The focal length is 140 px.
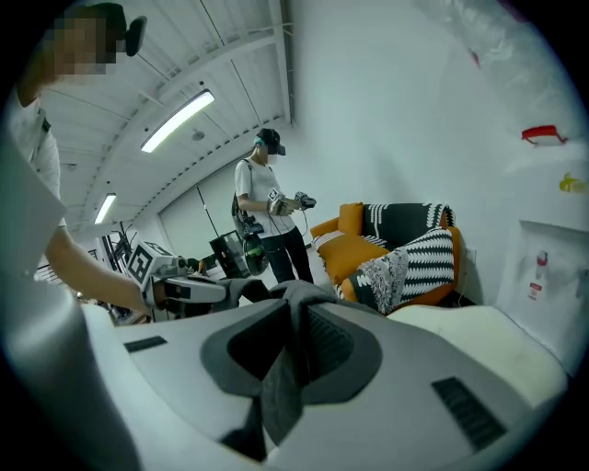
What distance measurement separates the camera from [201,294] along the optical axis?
17.5 cm

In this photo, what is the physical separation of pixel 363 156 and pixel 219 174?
3.307m

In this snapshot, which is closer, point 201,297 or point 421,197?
point 201,297

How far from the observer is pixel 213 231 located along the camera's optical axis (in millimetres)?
3341

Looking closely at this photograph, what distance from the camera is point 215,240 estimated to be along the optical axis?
279.4 centimetres

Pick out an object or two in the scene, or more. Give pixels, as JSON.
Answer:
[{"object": "grey strap", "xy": [293, 303]}]

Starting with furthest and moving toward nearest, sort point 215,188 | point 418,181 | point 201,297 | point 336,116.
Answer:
point 215,188 → point 336,116 → point 418,181 → point 201,297

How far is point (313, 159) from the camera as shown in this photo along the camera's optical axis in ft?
8.675

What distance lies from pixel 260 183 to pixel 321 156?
159.6 cm

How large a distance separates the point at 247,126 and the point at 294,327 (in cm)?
350.6

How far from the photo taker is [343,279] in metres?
0.777

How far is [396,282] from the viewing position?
45.3cm

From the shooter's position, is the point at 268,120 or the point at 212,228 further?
the point at 212,228

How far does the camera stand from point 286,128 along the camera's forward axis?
2715 millimetres

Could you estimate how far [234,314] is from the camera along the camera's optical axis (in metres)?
0.077

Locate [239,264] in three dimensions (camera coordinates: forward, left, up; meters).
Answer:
(2.937, 1.257, -0.751)

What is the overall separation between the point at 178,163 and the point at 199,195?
39.60 inches

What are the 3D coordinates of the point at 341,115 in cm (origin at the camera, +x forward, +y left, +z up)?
(108.1, -45.5, 113.9)
